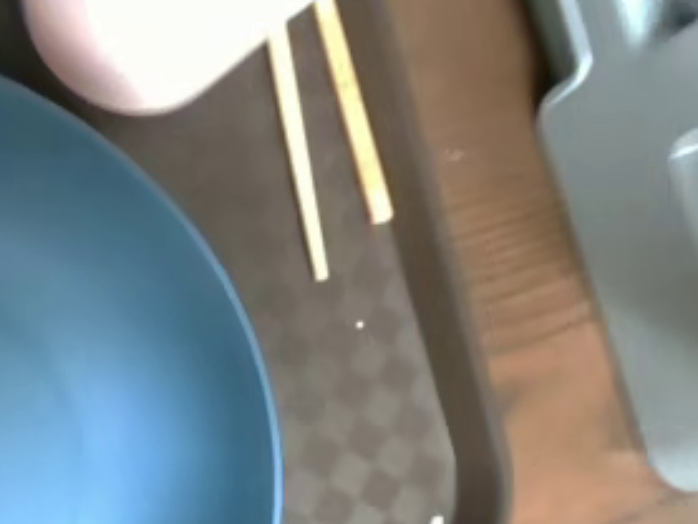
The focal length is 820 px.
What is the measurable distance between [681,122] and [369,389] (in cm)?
13.9

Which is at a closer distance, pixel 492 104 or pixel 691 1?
pixel 691 1

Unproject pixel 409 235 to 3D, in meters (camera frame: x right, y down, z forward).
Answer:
(0.022, -0.009, 0.289)

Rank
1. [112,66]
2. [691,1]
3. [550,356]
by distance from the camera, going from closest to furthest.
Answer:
[112,66], [691,1], [550,356]

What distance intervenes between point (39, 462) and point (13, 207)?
2.73 inches

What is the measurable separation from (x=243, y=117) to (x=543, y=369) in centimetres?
14.3

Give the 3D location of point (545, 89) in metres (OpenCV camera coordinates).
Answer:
(0.080, -0.070, 0.333)

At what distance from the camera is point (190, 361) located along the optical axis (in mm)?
230

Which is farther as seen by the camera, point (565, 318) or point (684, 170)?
point (565, 318)

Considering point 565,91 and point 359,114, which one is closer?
point 359,114

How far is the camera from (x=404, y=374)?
0.28 m

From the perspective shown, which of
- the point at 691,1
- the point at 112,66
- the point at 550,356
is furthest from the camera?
the point at 550,356

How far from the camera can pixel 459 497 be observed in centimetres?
27.8

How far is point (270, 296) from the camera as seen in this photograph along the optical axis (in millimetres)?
266

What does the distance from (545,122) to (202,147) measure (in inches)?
5.45

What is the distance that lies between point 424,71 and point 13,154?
151 mm

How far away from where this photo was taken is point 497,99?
32.2 centimetres

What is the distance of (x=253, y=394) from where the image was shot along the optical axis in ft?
0.73

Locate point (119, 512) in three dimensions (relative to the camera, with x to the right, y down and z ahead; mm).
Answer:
(-64, 71, 231)

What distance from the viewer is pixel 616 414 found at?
0.32m

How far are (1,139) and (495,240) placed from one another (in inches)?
6.75

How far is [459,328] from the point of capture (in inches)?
11.11

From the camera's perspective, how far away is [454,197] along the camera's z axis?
304mm
